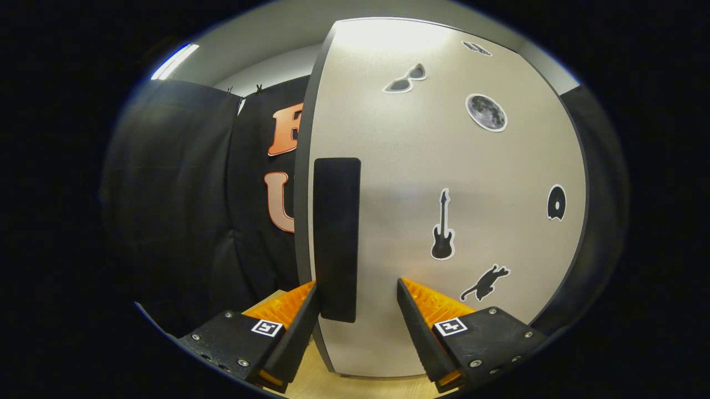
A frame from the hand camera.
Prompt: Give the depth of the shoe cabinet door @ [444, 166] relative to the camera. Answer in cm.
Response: roughly 13.5 cm

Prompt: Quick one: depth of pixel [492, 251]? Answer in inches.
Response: roughly 5.0 in

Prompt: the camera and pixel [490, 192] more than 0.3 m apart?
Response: no

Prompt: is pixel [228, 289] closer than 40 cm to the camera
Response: no

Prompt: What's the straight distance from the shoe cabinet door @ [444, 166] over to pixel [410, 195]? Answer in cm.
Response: roughly 4.0 cm

